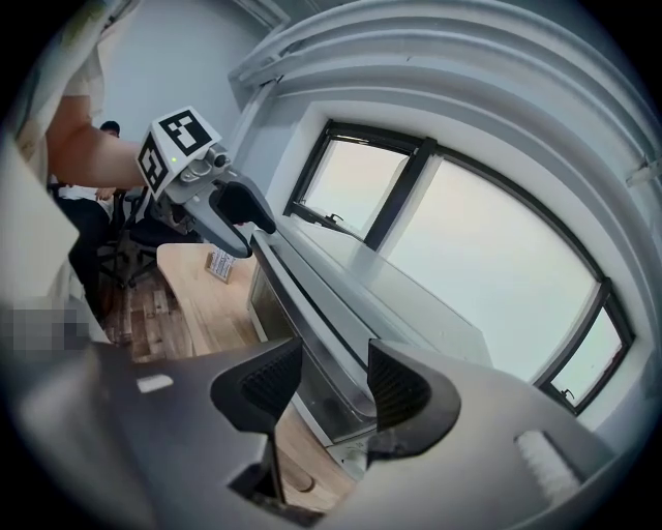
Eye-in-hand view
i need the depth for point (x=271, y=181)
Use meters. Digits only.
1.138
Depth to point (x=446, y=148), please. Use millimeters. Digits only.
751
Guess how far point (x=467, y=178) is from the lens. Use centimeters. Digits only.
74.6
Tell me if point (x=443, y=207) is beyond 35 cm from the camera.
Yes.
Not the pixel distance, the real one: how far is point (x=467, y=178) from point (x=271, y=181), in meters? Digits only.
1.430
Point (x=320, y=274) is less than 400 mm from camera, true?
Yes.
